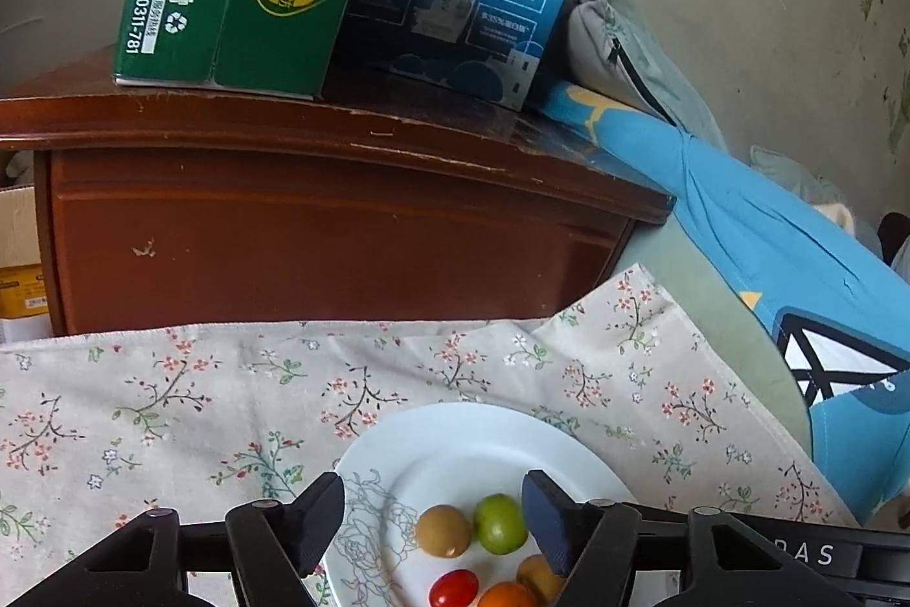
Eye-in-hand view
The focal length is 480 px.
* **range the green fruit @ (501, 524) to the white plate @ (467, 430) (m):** 0.080
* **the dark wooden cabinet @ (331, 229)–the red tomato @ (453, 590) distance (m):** 0.218
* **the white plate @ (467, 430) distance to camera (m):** 0.305
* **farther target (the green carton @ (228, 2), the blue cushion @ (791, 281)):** blue cushion
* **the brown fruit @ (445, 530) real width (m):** 0.030
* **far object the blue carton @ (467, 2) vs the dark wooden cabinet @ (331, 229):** blue carton
